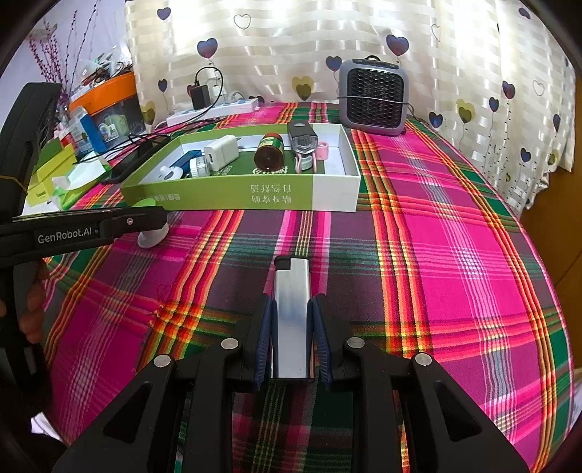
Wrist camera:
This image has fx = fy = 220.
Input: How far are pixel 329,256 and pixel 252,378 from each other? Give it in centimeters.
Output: 10.4 centimeters.
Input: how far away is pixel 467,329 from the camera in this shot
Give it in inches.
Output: 4.1 inches.
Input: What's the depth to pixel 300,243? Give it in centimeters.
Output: 16.5 centimeters.
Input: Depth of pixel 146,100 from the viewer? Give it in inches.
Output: 17.5 inches.
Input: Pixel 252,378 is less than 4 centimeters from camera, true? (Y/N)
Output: N.
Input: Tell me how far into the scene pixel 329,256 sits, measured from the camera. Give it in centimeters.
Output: 15.5 centimeters.
